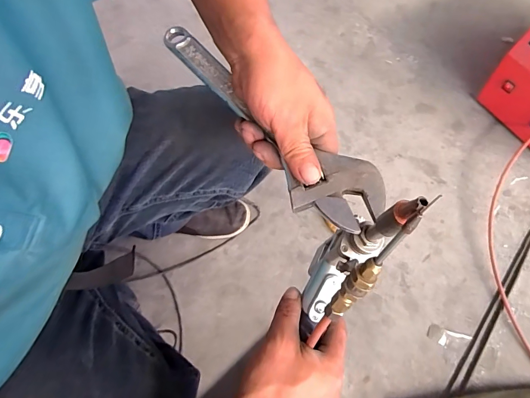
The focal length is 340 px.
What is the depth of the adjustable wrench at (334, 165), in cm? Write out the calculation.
Edge pixels: (164, 42), (386, 202)
Actual span across the view ≈ 25.7 cm
Span in pixels = √((386 − 164)² + (202 − 42)²) = 274 px
Depth = focal length × actual span / span in pixels = 340 × 25.7 / 274 = 31.9 cm
